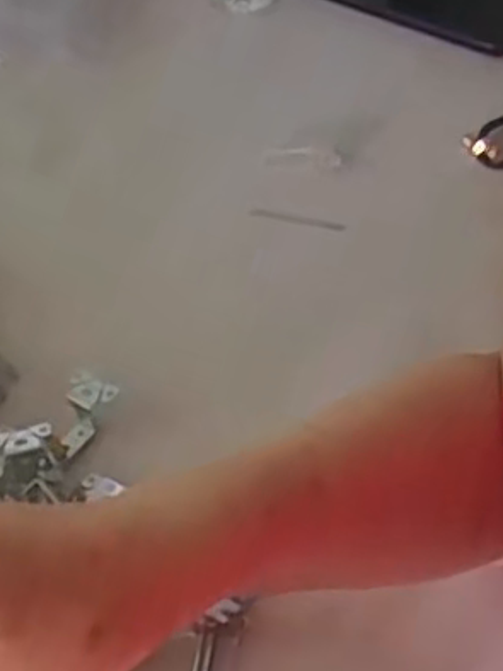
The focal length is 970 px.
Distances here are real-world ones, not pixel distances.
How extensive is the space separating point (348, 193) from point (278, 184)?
1.80 inches

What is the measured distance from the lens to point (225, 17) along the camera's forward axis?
0.74 m

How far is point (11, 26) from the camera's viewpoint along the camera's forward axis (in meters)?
0.71

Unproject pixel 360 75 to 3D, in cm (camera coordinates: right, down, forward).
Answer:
(7.9, -18.9, 70.9)

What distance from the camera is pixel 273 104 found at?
0.71 metres

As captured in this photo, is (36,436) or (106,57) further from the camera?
(106,57)

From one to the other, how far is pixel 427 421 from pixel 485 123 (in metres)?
0.33

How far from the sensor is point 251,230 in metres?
0.64

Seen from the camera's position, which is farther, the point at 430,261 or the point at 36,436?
the point at 430,261

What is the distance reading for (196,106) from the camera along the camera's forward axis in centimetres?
71.5

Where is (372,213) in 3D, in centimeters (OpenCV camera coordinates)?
(7.8, -7.8, 62.6)

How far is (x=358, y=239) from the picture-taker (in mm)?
626

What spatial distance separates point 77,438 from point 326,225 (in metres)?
0.21

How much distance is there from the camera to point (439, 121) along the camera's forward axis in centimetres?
66.3

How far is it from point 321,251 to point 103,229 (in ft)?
0.49

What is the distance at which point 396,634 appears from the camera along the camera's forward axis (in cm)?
47.3

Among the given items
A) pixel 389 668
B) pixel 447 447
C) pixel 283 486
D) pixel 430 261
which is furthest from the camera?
pixel 430 261

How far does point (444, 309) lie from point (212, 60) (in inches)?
10.28

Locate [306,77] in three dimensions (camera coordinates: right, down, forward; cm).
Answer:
(4.0, -19.0, 71.9)

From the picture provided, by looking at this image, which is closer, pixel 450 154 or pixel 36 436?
pixel 36 436

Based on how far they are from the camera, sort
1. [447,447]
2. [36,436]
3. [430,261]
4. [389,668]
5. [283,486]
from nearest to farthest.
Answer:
[283,486]
[447,447]
[389,668]
[36,436]
[430,261]

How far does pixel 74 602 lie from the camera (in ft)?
0.88

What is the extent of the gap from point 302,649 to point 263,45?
454 mm
